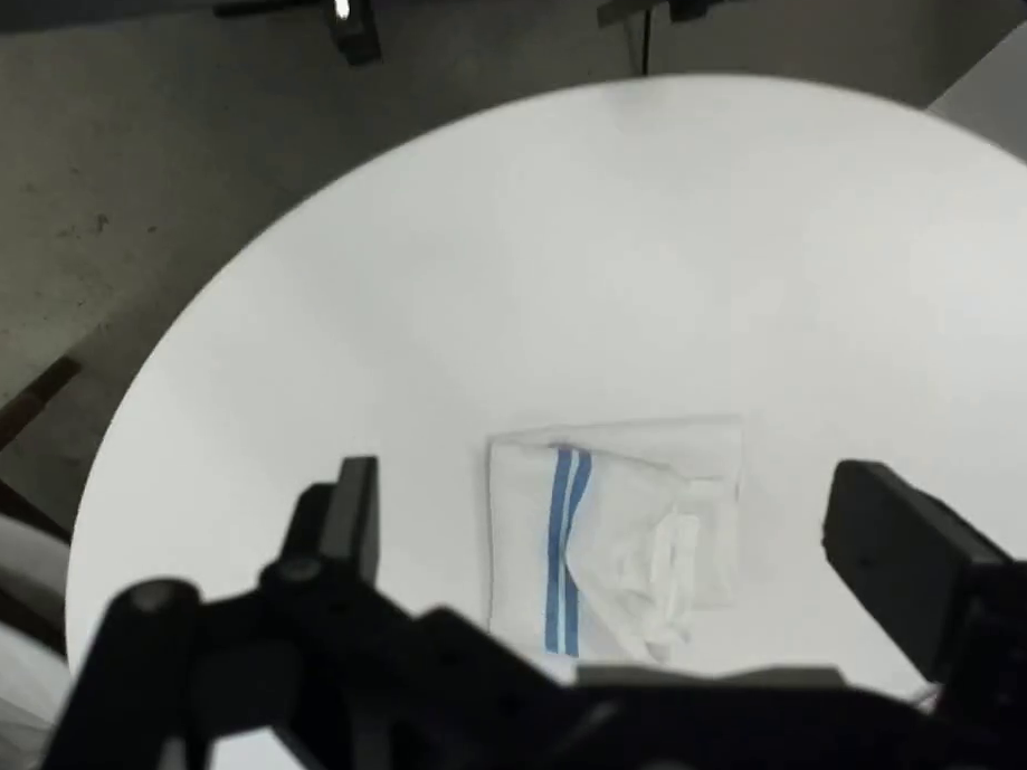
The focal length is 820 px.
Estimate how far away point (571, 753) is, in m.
0.08
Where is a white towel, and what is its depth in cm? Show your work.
Location: (523, 529)
Edge pixels: (490, 548), (735, 548)
Span in the image = 735 - 490 = 245 px
True span: about 18.9 cm
Depth = focal length * true span / span in the image = 820 * 18.9 / 245 = 63.3 cm
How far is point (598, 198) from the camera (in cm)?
54.7
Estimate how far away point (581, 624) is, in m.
0.65
